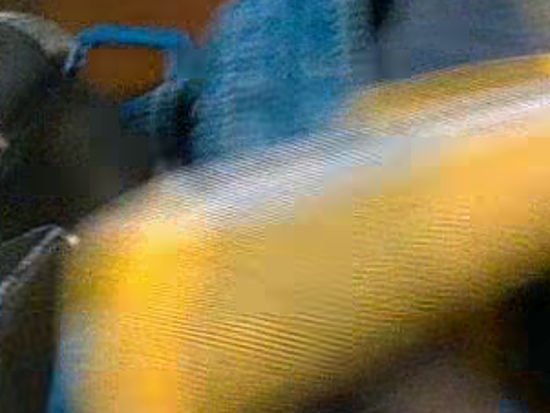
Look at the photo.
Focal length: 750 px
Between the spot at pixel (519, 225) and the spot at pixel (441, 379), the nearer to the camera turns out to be the spot at pixel (519, 225).
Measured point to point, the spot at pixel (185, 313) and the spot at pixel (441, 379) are 35 mm apart.
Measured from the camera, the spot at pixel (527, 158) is 73 mm away.
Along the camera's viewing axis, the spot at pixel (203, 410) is 82 mm out.
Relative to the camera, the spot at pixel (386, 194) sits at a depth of 74 mm.
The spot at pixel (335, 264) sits 75 mm from the camera.
